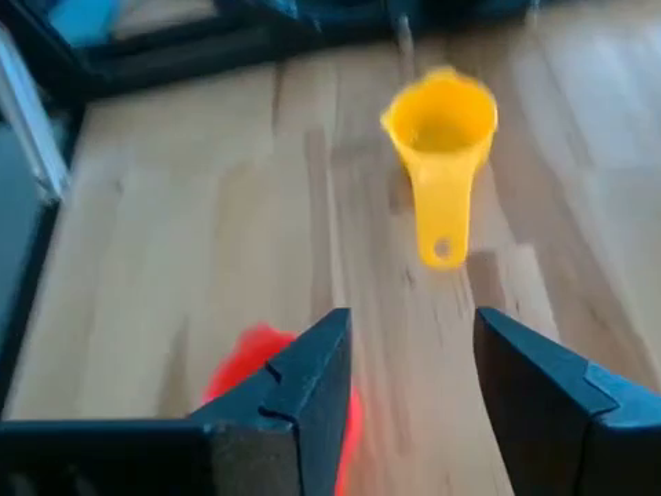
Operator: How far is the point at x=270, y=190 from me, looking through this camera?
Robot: 34.9 cm
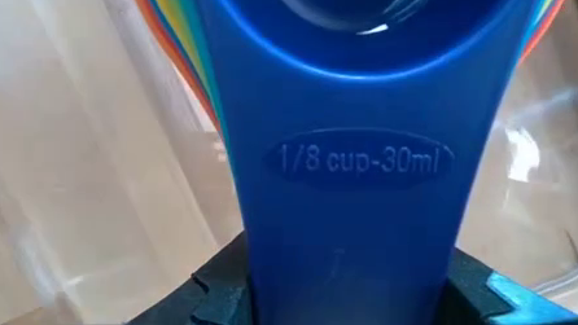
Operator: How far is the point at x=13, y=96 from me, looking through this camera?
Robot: 16.3 cm
